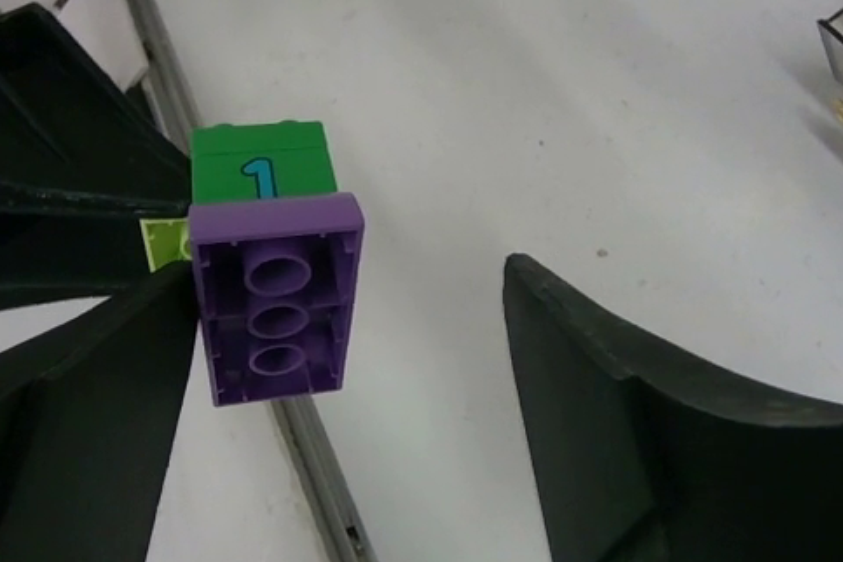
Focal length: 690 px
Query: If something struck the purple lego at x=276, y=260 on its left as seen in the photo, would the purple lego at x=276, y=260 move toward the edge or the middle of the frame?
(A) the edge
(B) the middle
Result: B
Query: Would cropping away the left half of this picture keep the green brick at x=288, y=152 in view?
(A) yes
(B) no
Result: B
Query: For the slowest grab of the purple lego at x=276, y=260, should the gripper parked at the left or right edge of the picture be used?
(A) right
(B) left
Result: A
